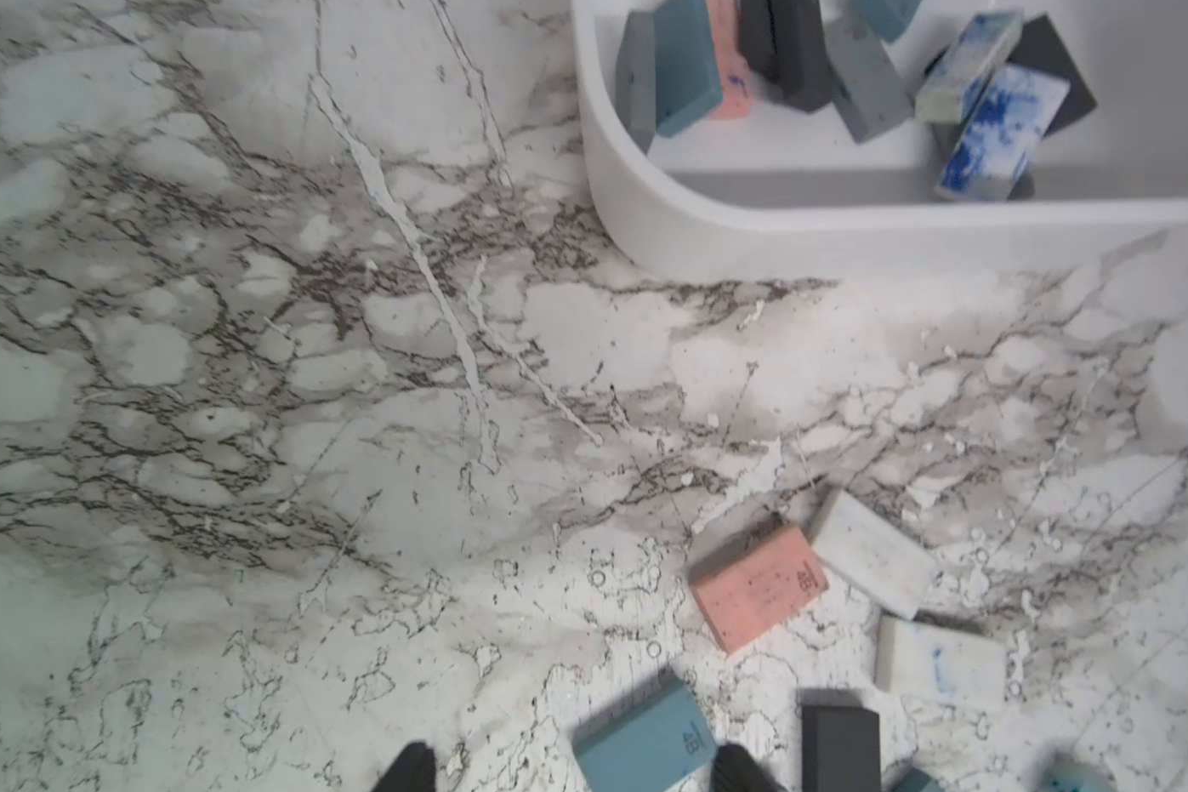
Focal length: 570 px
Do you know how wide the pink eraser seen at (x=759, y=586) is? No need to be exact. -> About 25 mm.
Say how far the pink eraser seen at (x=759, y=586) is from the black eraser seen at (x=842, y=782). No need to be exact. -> About 66 mm.
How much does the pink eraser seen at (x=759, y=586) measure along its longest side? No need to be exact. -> About 44 mm.
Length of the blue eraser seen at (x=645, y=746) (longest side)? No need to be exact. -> About 42 mm.
